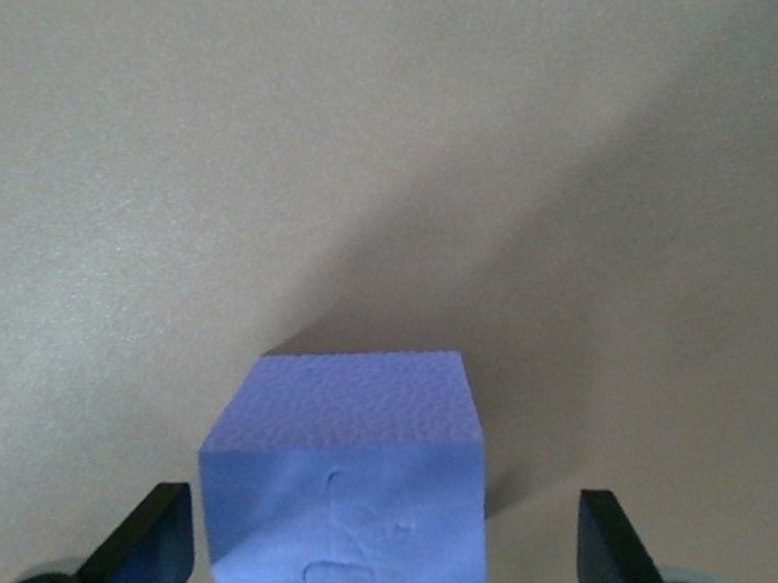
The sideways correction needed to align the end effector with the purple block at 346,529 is 0.6 centimetres to the left.
